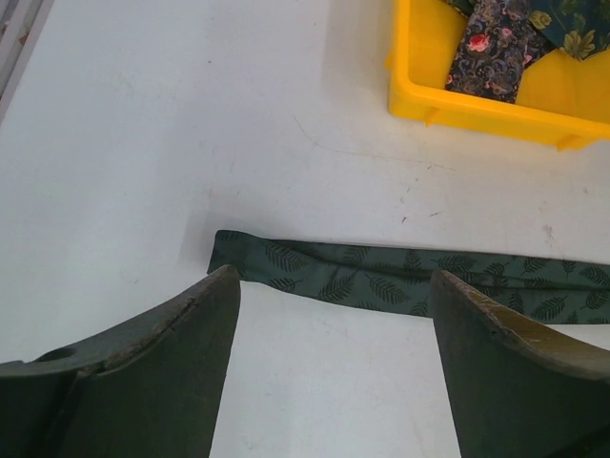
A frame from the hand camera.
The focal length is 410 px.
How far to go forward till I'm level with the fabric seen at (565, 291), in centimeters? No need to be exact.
12 cm in the pointing direction.
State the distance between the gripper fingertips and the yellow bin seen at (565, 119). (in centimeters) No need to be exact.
Something like 33 cm.
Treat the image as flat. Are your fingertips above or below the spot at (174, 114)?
In the image, the fingertips are below the spot at (174, 114).
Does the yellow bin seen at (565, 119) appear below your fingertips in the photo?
No.
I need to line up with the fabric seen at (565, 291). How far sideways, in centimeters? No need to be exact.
From here, 22 cm to the right.
